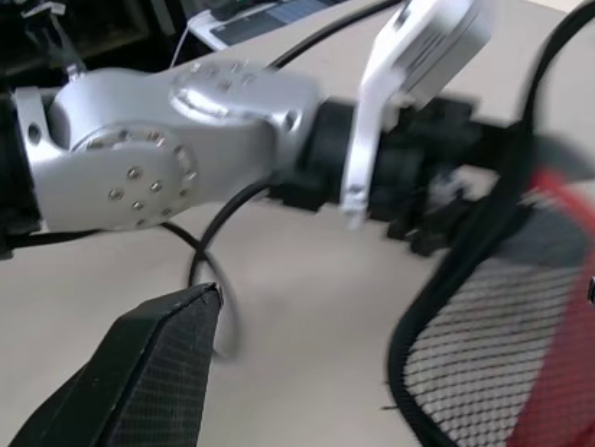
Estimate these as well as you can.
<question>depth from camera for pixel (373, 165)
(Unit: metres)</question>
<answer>~0.247 metres</answer>
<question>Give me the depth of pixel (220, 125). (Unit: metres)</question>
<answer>~0.233 metres</answer>
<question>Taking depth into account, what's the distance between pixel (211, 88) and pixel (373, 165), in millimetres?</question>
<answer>~74 millimetres</answer>
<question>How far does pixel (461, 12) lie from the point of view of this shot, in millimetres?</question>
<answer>~207 millimetres</answer>
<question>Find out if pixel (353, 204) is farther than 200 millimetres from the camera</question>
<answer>yes</answer>
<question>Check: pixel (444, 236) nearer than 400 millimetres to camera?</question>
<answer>yes</answer>
